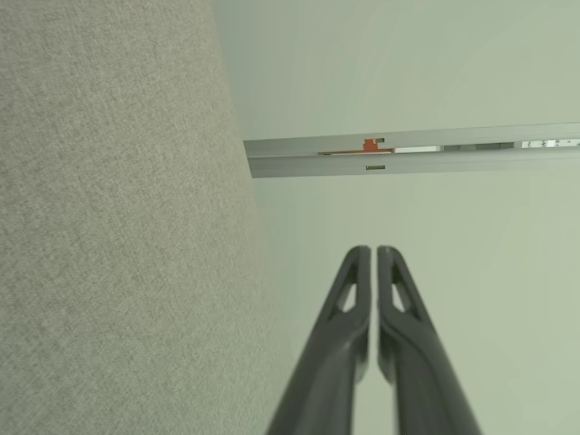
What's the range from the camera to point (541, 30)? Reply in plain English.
About 57.8 centimetres.
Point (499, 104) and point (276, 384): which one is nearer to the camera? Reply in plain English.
Point (276, 384).
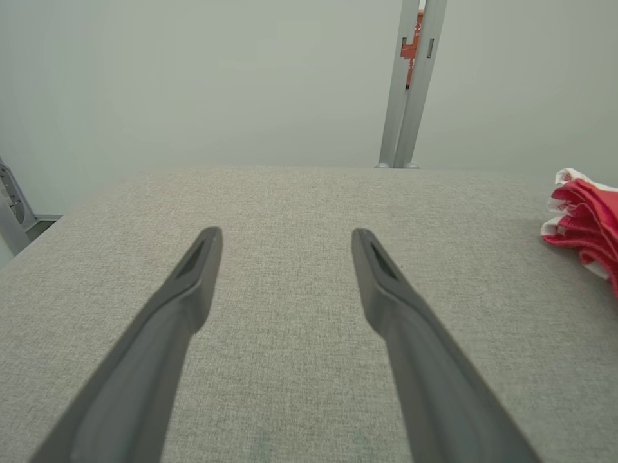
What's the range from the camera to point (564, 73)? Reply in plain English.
About 64.1 centimetres.
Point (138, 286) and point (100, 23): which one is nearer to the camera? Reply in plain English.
Point (138, 286).
